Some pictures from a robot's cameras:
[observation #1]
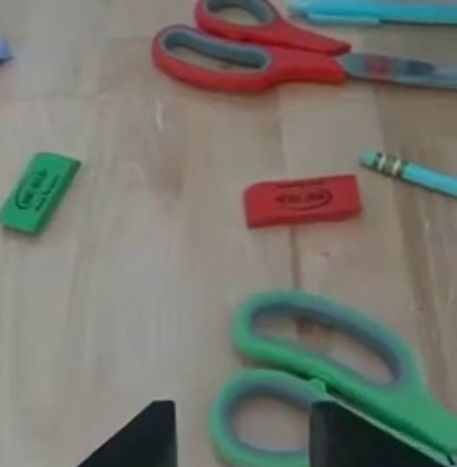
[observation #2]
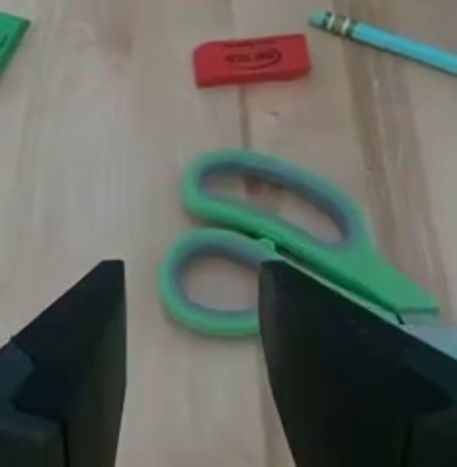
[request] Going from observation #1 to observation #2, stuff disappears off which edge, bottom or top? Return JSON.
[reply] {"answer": "top"}
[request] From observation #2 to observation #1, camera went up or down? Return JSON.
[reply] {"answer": "up"}
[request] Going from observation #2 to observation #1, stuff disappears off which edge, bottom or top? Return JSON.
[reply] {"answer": "bottom"}
